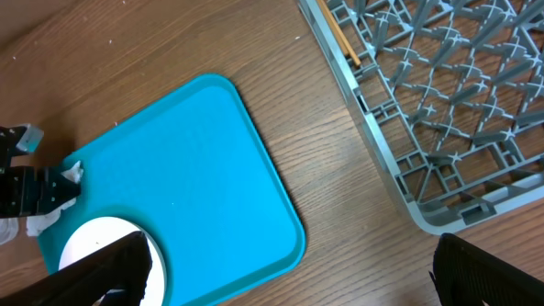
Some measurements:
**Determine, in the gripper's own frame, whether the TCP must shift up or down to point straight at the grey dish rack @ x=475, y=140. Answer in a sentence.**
In the gripper's own frame, pointing straight at the grey dish rack @ x=475, y=140 requires the gripper to move down.

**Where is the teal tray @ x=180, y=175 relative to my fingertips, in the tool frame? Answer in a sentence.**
Measured from the fingertips in the gripper's own frame, the teal tray @ x=180, y=175 lies 17.0cm left, 16.7cm down and 31.5cm forward.

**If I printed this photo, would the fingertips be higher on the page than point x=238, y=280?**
Yes.

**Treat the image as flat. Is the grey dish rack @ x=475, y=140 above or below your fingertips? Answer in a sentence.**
The grey dish rack @ x=475, y=140 appears above the fingertips in the image.

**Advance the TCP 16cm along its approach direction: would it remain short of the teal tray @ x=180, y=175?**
Yes.

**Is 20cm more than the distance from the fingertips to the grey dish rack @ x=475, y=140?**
No.

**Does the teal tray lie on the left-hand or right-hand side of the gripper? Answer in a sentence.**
Relative to the gripper, the teal tray is on the left.

